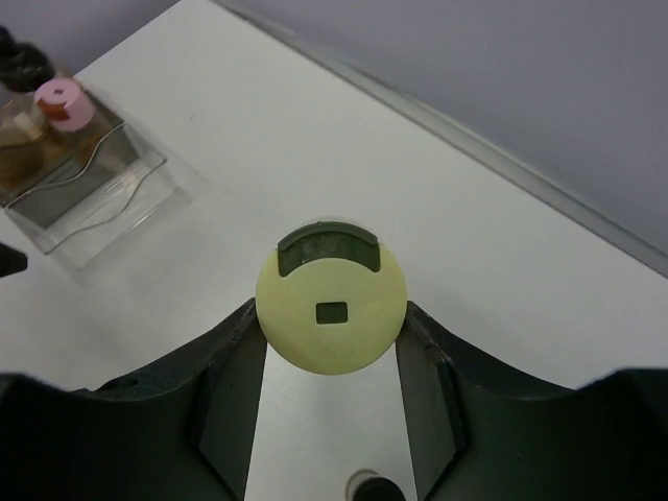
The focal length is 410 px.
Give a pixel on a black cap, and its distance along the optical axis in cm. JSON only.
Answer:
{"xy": [21, 63], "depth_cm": 44.4}

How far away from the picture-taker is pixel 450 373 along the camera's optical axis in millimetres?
79

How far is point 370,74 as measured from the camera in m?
0.606

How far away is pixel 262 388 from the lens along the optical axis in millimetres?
422

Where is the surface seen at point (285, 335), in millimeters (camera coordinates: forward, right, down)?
(129, -14, 27)

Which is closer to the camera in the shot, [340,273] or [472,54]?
[340,273]

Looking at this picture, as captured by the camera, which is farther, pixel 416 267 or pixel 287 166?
pixel 287 166

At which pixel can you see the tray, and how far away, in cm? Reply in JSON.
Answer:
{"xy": [94, 198], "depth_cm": 50.5}

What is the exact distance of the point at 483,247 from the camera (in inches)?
19.31

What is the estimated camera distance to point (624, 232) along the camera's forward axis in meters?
0.515

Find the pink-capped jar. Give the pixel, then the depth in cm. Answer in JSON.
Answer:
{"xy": [65, 102], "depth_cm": 42.9}

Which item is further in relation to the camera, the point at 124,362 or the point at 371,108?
the point at 371,108

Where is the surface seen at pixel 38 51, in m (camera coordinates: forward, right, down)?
(0.457, -0.328, -0.222)

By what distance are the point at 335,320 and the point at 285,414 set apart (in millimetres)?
322

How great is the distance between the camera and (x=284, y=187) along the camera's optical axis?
51.9 centimetres

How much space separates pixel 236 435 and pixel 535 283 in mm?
456

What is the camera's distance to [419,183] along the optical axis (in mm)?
525

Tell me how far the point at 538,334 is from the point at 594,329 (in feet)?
0.215

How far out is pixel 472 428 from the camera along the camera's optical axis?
6.2cm

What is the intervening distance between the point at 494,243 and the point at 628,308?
0.539 ft

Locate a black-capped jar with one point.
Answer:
(374,488)

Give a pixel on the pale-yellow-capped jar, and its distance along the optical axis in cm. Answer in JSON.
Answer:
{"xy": [332, 313], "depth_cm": 12.8}
